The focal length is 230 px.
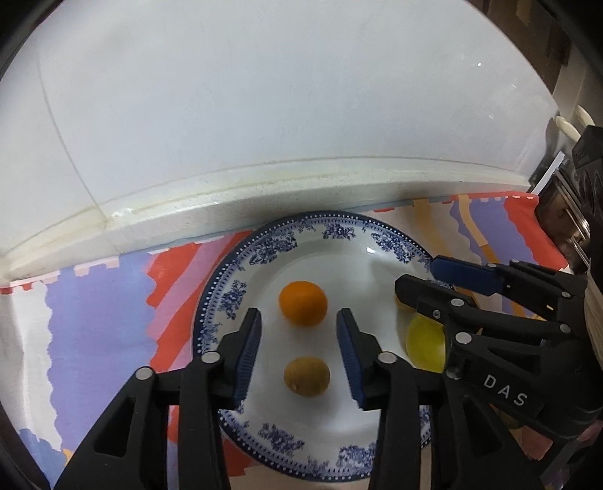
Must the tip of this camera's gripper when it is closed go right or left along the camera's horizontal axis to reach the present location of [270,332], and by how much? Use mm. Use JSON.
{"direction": "left", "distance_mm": 20}

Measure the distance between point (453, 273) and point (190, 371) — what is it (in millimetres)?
162

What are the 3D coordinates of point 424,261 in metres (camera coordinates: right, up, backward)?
(0.117, -0.005, -0.193)

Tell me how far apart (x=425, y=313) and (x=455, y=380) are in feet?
0.183

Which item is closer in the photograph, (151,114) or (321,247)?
(151,114)

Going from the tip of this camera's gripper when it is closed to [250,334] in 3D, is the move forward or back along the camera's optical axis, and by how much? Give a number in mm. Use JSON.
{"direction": "back", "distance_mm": 37}

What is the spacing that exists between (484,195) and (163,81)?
40.7 cm

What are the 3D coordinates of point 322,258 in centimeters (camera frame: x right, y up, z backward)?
(2.0, -0.2, -19.5)

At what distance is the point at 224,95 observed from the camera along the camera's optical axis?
0.114 m

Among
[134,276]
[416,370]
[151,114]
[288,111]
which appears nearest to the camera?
[416,370]

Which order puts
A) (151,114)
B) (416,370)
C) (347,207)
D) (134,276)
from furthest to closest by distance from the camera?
(347,207) → (134,276) → (151,114) → (416,370)

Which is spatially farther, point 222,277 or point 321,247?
point 321,247

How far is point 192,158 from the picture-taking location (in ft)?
0.478

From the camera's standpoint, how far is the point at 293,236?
0.197 meters

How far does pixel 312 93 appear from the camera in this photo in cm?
12.9

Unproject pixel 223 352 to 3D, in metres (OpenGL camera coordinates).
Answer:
(-0.029, -0.037, -0.080)

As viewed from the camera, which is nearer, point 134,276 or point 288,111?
point 288,111

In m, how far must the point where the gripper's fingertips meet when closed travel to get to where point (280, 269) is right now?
0.061

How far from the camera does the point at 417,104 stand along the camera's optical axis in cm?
14.8

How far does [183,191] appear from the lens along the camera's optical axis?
0.542ft

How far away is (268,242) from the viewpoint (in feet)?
0.622

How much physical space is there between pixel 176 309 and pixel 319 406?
0.129 m

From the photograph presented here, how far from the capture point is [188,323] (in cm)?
15.7

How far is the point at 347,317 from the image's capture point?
4.22 inches

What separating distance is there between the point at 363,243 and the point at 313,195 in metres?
0.061

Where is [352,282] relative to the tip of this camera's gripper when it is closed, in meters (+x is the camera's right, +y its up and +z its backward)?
(0.045, 0.013, -0.055)

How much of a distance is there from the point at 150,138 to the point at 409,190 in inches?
9.52
